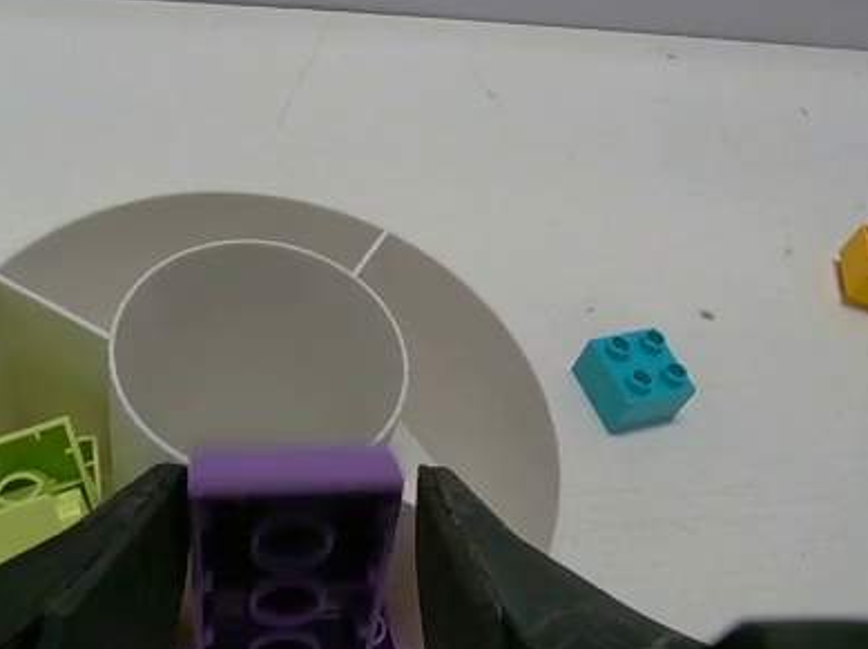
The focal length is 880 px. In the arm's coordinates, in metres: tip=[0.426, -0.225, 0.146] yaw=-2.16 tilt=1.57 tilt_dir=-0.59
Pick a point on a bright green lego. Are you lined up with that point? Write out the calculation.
Bright green lego: pixel (47, 496)
Going straight down, the gripper lands at: (299, 481)
Error right in the image ≈ -0.046 m
Error up in the image ≈ 0.011 m
Image right, in the arm's axes = (cos(yaw), sin(yaw)) = (cos(-2.16), sin(-2.16)) = (-0.556, -0.831)
Image up, in the arm's axes = (-sin(yaw), cos(yaw)) = (0.831, -0.556)
Move = error right · image right + error up · image up = -0.046 · (-0.556, -0.831) + 0.011 · (0.831, -0.556) = (0.035, 0.032) m
New position = tip + move = (0.426, -0.225) + (0.035, 0.032) = (0.461, -0.193) m
Distance to move = √(0.035² + 0.032²) = 0.047 m
Lined up (within 0.02 m)? 0.047 ≥ 0.02, so no
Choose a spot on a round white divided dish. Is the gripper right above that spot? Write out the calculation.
Round white divided dish: pixel (18, 362)
Going straight down, the gripper lands at: (299, 481)
Error right in the image ≈ -0.063 m
Error up in the image ≈ 0.059 m
Image right, in the arm's axes = (cos(yaw), sin(yaw)) = (cos(-2.16), sin(-2.16)) = (-0.556, -0.831)
Image up, in the arm's axes = (-sin(yaw), cos(yaw)) = (0.831, -0.556)
Move = error right · image right + error up · image up = -0.063 · (-0.556, -0.831) + 0.059 · (0.831, -0.556) = (0.084, 0.020) m
New position = tip + move = (0.426, -0.225) + (0.084, 0.020) = (0.510, -0.205) m
Distance to move = √(0.084² + 0.020²) = 0.086 m
Lined up (within 0.02 m)? 0.086 ≥ 0.02, so no
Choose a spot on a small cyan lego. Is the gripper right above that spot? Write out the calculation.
Small cyan lego: pixel (632, 380)
Going straight down, the gripper lands at: (299, 481)
Error right in the image ≈ 0.137 m
Error up in the image ≈ 0.125 m
Image right, in the arm's axes = (cos(yaw), sin(yaw)) = (cos(-2.16), sin(-2.16)) = (-0.556, -0.831)
Image up, in the arm's axes = (-sin(yaw), cos(yaw)) = (0.831, -0.556)
Move = error right · image right + error up · image up = 0.137 · (-0.556, -0.831) + 0.125 · (0.831, -0.556) = (0.028, -0.183) m
New position = tip + move = (0.426, -0.225) + (0.028, -0.183) = (0.454, -0.408) m
Distance to move = √(0.028² + (-0.183)²) = 0.185 m
Lined up (within 0.02 m)? 0.185 ≥ 0.02, so no
